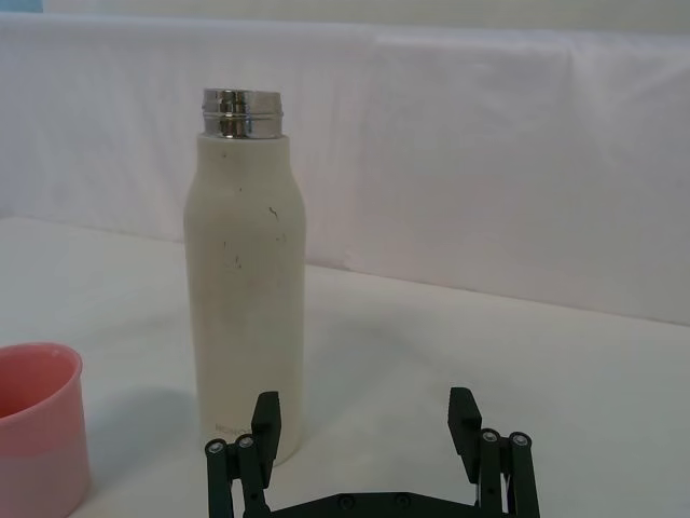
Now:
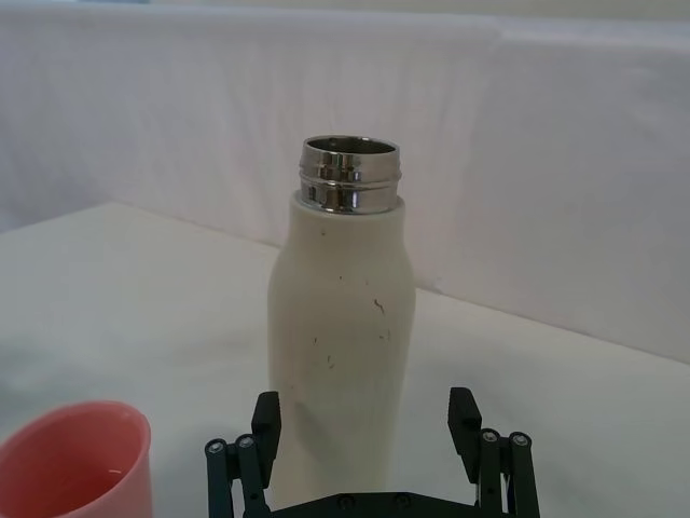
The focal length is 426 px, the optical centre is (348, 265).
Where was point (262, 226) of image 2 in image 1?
[177, 225]
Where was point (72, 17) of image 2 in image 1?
out of view
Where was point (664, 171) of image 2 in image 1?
[511, 143]
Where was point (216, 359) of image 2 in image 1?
[139, 337]
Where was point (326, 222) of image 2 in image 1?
[226, 146]
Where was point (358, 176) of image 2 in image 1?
[248, 108]
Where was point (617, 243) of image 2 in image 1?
[486, 207]
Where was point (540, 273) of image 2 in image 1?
[431, 240]
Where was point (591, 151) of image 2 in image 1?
[456, 131]
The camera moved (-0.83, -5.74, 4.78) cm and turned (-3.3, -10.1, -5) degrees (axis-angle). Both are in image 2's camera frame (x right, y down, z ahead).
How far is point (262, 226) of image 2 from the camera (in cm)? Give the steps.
Same point in image 1: (177, 225)
Lens distortion: small
With the camera's turn undone = (177, 225) rotated by (3.3, 10.1, 5) degrees = (263, 192)
Shift in y = 192 - 226 = -34 px
Pixels from centre = 192 - 265 = -73 px
Depth = (focal length * move down - pixels from centre * move ahead) / shift = (426 * (-5.74) - (-73) * 4.78) / (-34) = (-2445.24 - (-348.94)) / (-34) = -2096.3 / (-34) = 61.7 cm
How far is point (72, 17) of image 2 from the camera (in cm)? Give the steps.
Same point in image 1: out of view, so can't triangulate
Depth by eye ≈ 61.9 cm
